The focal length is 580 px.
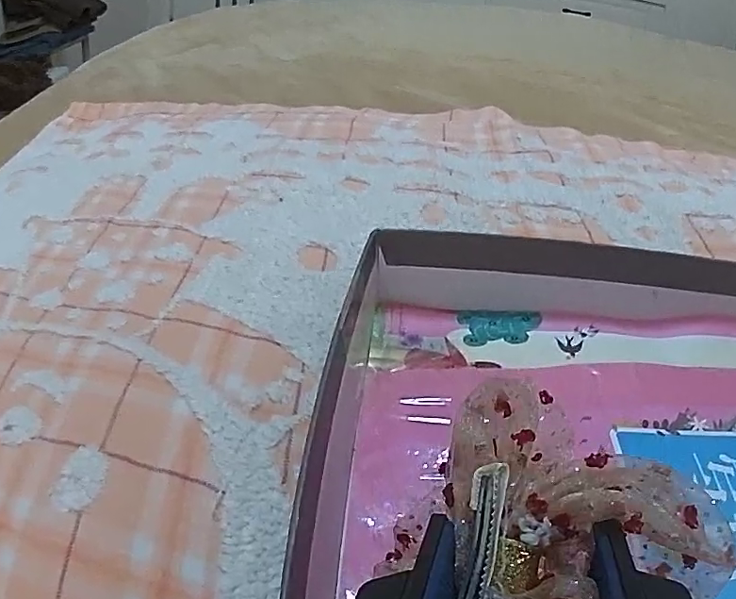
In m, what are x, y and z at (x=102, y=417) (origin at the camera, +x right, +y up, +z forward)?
(-0.107, -0.041, 0.210)

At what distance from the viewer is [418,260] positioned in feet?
0.832

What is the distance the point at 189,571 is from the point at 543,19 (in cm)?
138.0

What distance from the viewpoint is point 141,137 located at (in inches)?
18.70

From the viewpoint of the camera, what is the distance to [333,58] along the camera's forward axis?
2.356 feet

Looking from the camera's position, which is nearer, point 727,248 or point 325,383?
point 325,383

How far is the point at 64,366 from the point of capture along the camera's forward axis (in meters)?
0.236

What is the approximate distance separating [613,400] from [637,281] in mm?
64

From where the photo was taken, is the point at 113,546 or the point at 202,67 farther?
the point at 202,67

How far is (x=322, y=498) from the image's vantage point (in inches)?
6.16

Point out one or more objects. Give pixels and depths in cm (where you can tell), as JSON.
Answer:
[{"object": "shallow clear tray", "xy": [643, 271]}, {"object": "sheer pink hair bow", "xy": [652, 500], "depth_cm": 10.7}]

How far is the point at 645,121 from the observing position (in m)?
0.550

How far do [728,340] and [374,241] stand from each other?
0.174m

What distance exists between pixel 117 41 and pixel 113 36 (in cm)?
5.9

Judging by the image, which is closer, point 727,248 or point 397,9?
point 727,248

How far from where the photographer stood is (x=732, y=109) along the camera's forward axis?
680 millimetres

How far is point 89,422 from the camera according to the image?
20.9 cm

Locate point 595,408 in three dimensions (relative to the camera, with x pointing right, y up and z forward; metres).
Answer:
(0.087, -0.042, 0.209)
